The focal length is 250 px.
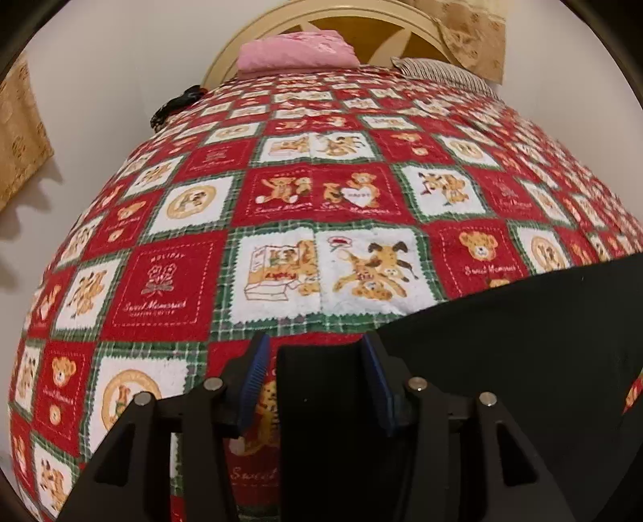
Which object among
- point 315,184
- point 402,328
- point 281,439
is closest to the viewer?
point 281,439

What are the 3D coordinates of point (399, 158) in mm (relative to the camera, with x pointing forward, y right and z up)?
(239, 94, 127)

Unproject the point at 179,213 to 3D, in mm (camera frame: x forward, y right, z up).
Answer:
(204, -128, 58)

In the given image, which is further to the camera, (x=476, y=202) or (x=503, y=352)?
(x=476, y=202)

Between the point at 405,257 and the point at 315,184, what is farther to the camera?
the point at 315,184

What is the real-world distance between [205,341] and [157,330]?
1.51 inches

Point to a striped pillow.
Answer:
(442,68)

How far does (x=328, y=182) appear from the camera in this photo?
8.54 inches

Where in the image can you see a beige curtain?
(474, 31)

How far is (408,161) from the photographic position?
23.5cm

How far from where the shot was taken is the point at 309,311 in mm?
139

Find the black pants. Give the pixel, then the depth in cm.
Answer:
(502, 361), 10.0 cm

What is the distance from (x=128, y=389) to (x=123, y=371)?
1.4 cm

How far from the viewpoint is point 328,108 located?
0.393 m

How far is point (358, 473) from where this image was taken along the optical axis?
80mm

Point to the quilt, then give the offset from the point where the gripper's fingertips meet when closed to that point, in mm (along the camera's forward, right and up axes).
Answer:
(281, 209), offset (65, -27, 88)

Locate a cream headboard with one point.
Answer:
(361,15)

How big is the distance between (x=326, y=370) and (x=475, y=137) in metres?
0.440

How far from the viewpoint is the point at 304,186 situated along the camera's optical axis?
0.706 feet

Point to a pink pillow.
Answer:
[297, 50]

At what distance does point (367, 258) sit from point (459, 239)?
79mm

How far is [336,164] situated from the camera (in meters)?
0.237

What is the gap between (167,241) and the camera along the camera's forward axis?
0.182 meters
